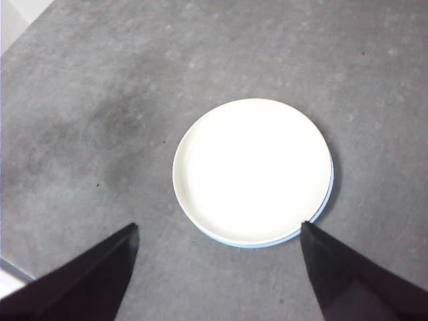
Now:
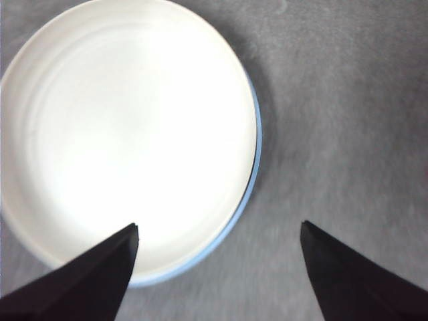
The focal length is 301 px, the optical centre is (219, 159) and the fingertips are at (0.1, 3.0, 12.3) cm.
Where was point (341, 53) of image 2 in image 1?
[384, 148]
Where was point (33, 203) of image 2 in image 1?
[185, 190]
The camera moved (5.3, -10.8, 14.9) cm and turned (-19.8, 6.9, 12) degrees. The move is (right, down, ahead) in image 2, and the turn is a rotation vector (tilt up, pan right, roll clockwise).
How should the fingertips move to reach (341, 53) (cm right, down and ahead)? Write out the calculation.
In image 1: (384, 148)
Lens distortion: small
With the camera's turn undone = (384, 148) rotated by (19.8, -6.9, -12) degrees = (335, 10)
Disparity in y = 10 - 53 = -43 px
Pixels from centre = 10 - 159 = -149 px
Depth = (focal length * move down - pixels from centre * move ahead) / disparity = (301 * (-10.8) - (-149) * 14.9) / (-43) = (-3250.8 - (-2220.1)) / (-43) = -1030.7 / (-43) = 24.0 cm
Right of the camera = (x - centre x) * depth / focal length = (341 - 219) * 24.0 / 301 = 9.7 cm
Down from the camera = (y - centre y) * depth / focal length = (53 - 159) * 24.0 / 301 = -8.5 cm
Offset = (right, down, depth) - fingertips = (9.7, -8.5, 24.0) - (0.1, 3.0, 12.3) = (9.6, -11.5, 11.7) cm
Is that point where the fingertips would close? no
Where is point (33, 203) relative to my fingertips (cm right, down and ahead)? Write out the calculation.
In image 1: (185, 190)
Lens distortion: small
With the camera's turn undone = (185, 190) rotated by (19.8, -6.9, -12) degrees = (143, 95)
Disparity in x = 143 - 33 = 110 px
Pixels from centre = 143 - 219 = -76 px
Depth = (focal length * move right - pixels from centre * move ahead) / disparity = (301 * 5.3 - (-76) * 14.9) / 110 = (1595.3 - (-1132.4)) / 110 = 2727.7 / 110 = 24.8 cm
Right of the camera = (x - centre x) * depth / focal length = (33 - 219) * 24.8 / 301 = -15.3 cm
Down from the camera = (y - centre y) * depth / focal length = (203 - 159) * 24.8 / 301 = 3.6 cm
Offset = (right, down, depth) - fingertips = (-15.3, 3.6, 24.8) - (0.1, 3.0, 12.3) = (-15.4, 0.6, 12.5) cm
Is that point where the fingertips would close? no
